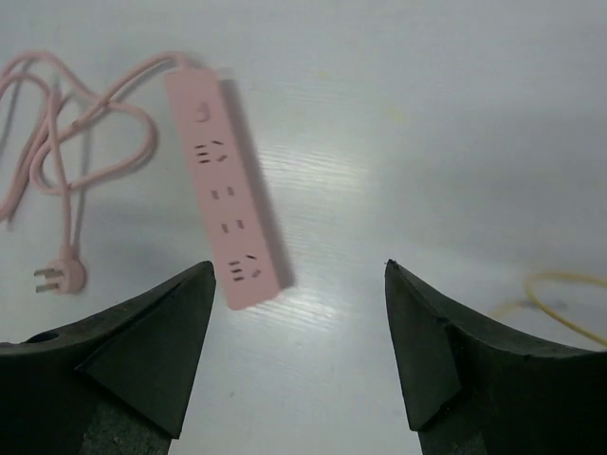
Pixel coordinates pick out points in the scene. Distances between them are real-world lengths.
Input: Any idea how far the point at (469, 409) is from the point at (450, 180)? Tell me briefly.
Output: 24cm
Input: Any idea how far the point at (444, 342) is from the point at (465, 148)? Tell me briefly.
Output: 23cm
Input: Any idea how far the point at (204, 197) is from the point at (428, 329)? Tell me briefly.
Output: 24cm
